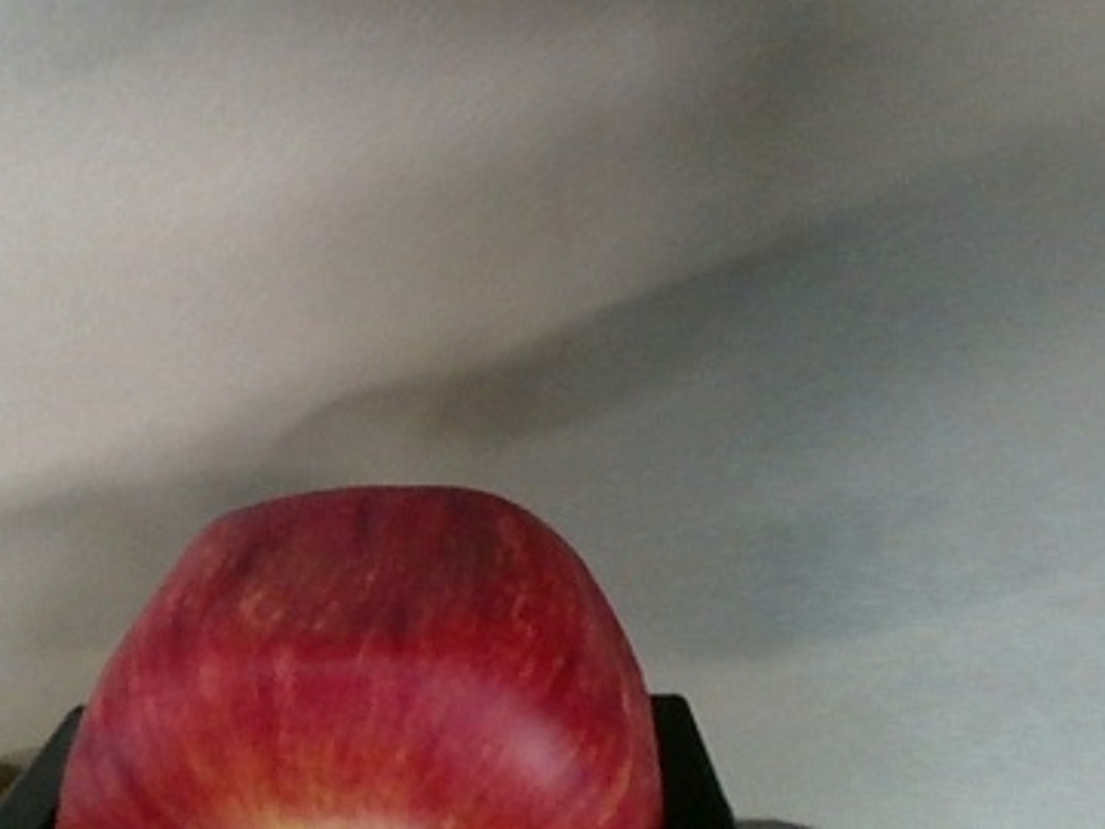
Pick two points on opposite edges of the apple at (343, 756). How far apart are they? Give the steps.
Actual size ≈ 6.1 cm
Edges: (69, 756), (655, 756)
Apparent size = 655 - 69 = 586 px
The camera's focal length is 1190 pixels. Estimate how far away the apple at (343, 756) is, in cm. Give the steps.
Distance = focal length × actual size / apparent size = 1190 × 6.1 / 586 = 12.4 cm
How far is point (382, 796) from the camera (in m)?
0.116
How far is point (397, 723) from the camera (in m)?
0.117
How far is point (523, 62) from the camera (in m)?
0.151
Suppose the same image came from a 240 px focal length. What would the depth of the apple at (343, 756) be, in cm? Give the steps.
Distance = focal length × actual size / apparent size = 240 × 6.1 / 586 = 2.5 cm
